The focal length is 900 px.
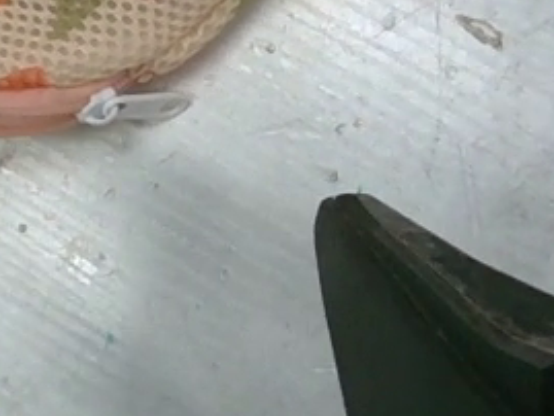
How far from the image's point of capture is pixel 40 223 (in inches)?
8.71

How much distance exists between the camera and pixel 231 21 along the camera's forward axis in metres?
0.215

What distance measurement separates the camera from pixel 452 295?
101 millimetres

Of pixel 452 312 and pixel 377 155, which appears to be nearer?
pixel 452 312

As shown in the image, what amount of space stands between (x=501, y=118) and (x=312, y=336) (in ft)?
0.212

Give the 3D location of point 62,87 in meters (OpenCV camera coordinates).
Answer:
(-0.049, -0.027, 0.200)

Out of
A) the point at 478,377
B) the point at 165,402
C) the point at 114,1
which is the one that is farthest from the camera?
the point at 165,402

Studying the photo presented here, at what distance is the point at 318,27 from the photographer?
0.212 meters

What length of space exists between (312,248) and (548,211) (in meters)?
0.051

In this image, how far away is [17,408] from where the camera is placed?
0.221m

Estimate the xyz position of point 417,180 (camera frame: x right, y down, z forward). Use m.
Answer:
(0.031, -0.007, 0.209)

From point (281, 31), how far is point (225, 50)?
0.55 inches

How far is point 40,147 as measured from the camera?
0.221 meters

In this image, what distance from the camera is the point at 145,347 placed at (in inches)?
8.55

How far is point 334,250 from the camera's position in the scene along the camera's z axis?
14.7cm

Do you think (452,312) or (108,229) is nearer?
(452,312)

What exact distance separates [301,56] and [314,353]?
6.8 centimetres

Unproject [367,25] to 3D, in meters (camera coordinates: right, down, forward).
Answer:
(0.021, -0.043, 0.211)

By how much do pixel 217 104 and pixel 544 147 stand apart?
73mm

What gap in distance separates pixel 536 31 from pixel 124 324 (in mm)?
116

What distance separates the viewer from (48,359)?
221mm

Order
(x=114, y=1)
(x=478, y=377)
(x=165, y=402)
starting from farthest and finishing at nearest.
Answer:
1. (x=165, y=402)
2. (x=114, y=1)
3. (x=478, y=377)
